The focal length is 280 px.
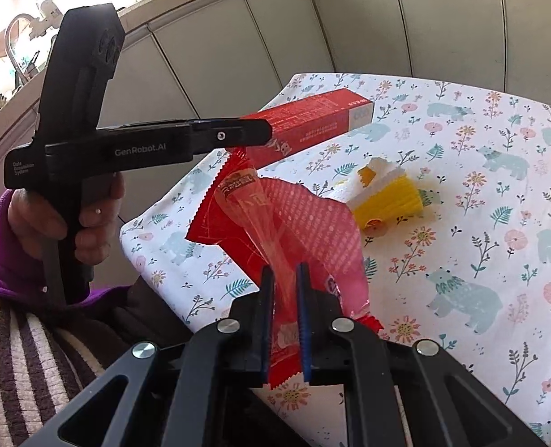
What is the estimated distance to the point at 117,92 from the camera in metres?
0.542

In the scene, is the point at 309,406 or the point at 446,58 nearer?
the point at 309,406

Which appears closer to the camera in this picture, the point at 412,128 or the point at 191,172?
the point at 412,128

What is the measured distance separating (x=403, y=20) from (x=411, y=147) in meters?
0.849

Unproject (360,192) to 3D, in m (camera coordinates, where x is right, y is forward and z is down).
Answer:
(0.070, 0.221, -0.025)

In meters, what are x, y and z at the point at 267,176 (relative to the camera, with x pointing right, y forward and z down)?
(-0.010, 0.336, -0.058)

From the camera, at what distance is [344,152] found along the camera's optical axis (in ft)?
1.018

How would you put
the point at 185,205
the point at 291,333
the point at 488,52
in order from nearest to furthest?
the point at 291,333 < the point at 185,205 < the point at 488,52

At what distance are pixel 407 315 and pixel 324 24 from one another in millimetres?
1196

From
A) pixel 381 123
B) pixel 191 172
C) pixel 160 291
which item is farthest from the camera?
pixel 191 172

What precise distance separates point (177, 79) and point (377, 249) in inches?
27.39

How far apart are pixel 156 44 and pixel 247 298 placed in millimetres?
735

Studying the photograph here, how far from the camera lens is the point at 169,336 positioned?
0.245 m

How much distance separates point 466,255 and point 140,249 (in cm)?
34.3

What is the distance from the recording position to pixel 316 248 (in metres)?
0.147

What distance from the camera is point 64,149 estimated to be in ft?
0.347

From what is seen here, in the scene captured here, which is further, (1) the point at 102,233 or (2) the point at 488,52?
(2) the point at 488,52

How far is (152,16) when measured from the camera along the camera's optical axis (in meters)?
0.508

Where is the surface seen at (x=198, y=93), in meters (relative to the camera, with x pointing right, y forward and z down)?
(-0.226, 0.709, -0.370)

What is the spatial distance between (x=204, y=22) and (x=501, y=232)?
2.769 feet

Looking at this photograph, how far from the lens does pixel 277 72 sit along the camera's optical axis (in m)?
0.898

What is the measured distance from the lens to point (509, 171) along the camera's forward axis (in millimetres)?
204

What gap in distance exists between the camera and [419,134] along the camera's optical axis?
284 mm
